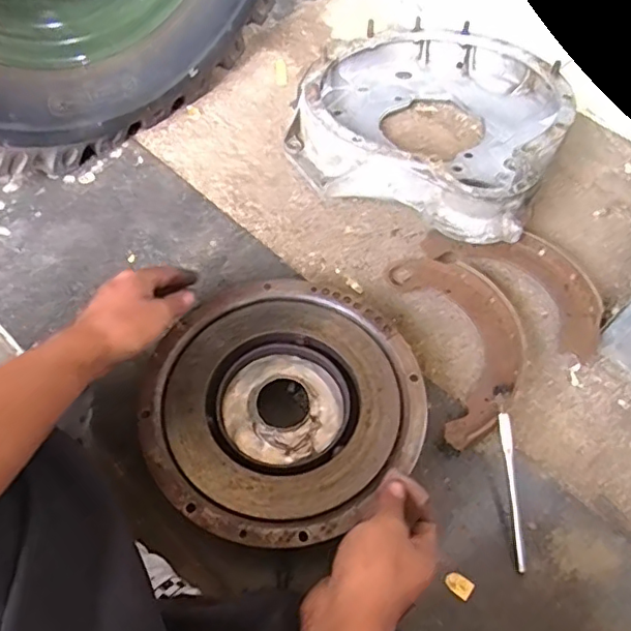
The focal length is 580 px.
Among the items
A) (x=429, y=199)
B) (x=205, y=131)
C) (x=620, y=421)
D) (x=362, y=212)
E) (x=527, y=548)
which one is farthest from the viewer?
(x=205, y=131)

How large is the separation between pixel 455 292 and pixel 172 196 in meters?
0.39

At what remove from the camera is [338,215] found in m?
0.76

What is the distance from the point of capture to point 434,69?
0.91m

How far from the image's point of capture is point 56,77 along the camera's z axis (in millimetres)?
678

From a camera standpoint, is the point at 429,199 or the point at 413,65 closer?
the point at 429,199

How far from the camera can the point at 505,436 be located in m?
0.56

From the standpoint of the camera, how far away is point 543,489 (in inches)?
22.45

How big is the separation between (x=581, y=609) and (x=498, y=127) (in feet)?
1.95

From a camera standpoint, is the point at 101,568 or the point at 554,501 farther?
the point at 554,501

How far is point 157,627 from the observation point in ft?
1.32

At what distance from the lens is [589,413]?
608 mm

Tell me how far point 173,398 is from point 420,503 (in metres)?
0.25

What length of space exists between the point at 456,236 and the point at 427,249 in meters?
0.04

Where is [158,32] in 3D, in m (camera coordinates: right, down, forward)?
(-0.201, -0.363, 0.747)

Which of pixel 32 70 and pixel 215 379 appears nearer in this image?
pixel 215 379

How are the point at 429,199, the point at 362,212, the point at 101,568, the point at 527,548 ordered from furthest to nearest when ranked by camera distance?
1. the point at 362,212
2. the point at 429,199
3. the point at 527,548
4. the point at 101,568

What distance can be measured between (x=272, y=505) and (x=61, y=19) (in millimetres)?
616

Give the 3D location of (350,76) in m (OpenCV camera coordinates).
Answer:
(0.054, -0.371, 0.900)

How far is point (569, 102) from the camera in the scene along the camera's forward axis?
0.73 metres

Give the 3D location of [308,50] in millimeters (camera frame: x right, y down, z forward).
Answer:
(-11, -432, 946)

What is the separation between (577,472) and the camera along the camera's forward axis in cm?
58.0

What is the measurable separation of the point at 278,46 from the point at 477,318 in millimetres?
588
